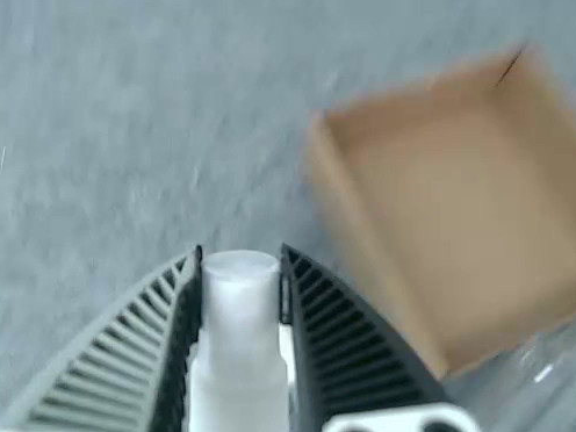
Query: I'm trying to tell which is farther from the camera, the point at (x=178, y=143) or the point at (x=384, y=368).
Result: the point at (x=178, y=143)
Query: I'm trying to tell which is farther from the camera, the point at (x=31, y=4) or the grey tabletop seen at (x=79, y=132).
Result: the point at (x=31, y=4)
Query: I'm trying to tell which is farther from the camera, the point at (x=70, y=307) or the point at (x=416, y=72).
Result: the point at (x=416, y=72)
